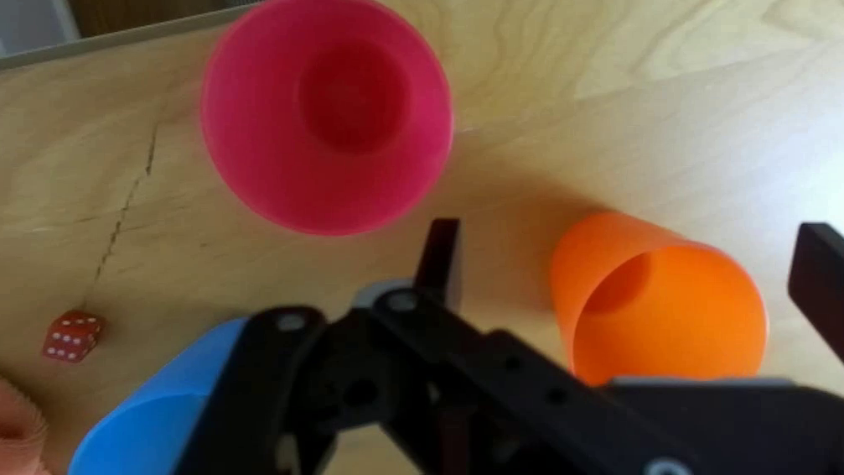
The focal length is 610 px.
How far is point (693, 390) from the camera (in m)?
0.095
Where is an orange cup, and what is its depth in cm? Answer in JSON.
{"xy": [665, 308], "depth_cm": 28.9}
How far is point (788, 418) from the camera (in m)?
0.088
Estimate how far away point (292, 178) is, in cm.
22.2
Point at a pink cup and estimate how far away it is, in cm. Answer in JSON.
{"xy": [251, 123], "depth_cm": 21.3}
